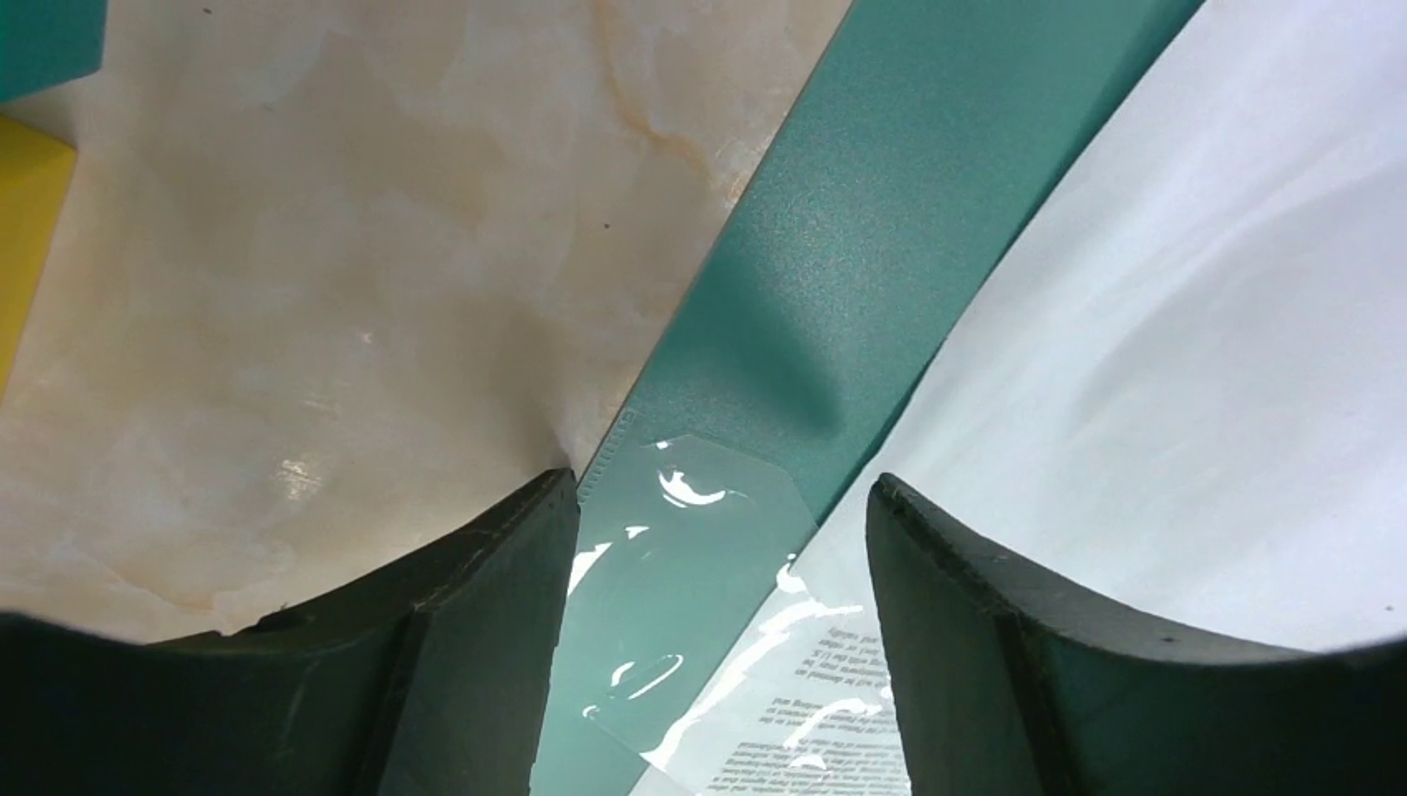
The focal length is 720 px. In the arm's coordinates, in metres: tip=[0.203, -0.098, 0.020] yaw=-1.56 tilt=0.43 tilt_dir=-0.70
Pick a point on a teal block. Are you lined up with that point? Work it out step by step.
Teal block: pixel (37, 53)
Spot straight below the gripper: (701, 461)
Error right in the image ≈ -0.083 m
Error up in the image ≈ 0.085 m
Image right, in the arm's axes = (cos(yaw), sin(yaw)) = (cos(-1.56), sin(-1.56)) = (0.011, -1.000)
Image up, in the arm's axes = (-sin(yaw), cos(yaw)) = (1.000, 0.011)
Move = error right × image right + error up × image up = -0.083 × (0.011, -1.000) + 0.085 × (1.000, 0.011) = (0.084, 0.084) m
Target = tip + move = (0.203, -0.098) + (0.084, 0.084) = (0.287, -0.014) m
Length of the move = √(0.084² + 0.084²) = 0.119 m
Lined up (within 0.02 m)? 0.119 ≥ 0.02, so no
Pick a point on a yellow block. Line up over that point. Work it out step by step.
Yellow block: pixel (37, 158)
Spot straight below the gripper: (701, 461)
Error right in the image ≈ -0.091 m
Error up in the image ≈ 0.073 m
Image right, in the arm's axes = (cos(yaw), sin(yaw)) = (cos(-1.56), sin(-1.56)) = (0.011, -1.000)
Image up, in the arm's axes = (-sin(yaw), cos(yaw)) = (1.000, 0.011)
Move = error right × image right + error up × image up = -0.091 × (0.011, -1.000) + 0.073 × (1.000, 0.011) = (0.072, 0.092) m
Target = tip + move = (0.203, -0.098) + (0.072, 0.092) = (0.275, -0.006) m
Length of the move = √(0.072² + 0.092²) = 0.117 m
Already lined up (within 0.02 m)? 0.117 ≥ 0.02, so no
